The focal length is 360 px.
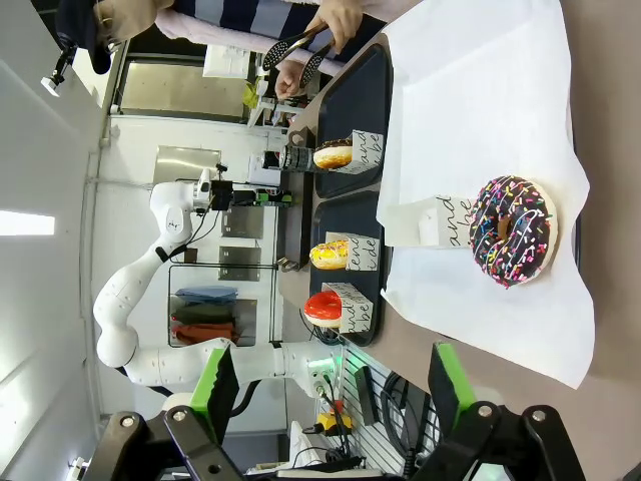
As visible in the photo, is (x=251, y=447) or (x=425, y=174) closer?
(x=425, y=174)

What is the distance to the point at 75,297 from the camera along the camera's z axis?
299.8 centimetres

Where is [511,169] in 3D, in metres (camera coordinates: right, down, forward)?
(0.171, -0.072, 0.299)

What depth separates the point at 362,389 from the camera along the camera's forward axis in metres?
0.872

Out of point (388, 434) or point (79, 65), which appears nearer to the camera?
point (388, 434)

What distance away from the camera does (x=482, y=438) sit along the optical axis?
0.250 ft

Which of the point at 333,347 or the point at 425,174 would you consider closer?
the point at 425,174

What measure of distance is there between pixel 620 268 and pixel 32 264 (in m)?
3.268

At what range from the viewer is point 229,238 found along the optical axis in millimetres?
3788

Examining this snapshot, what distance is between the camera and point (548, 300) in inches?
10.11

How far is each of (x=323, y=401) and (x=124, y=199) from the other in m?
3.376

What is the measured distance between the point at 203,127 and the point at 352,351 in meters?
3.406

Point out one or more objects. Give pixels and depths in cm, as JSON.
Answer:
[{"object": "white paper", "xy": [480, 120], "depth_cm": 33.6}]

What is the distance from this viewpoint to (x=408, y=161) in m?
0.452

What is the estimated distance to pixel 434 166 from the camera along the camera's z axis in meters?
0.406

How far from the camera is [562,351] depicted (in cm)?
23.5

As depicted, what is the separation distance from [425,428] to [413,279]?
1.179 feet

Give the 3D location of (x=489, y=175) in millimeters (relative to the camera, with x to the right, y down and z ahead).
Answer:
(161, -71, 327)
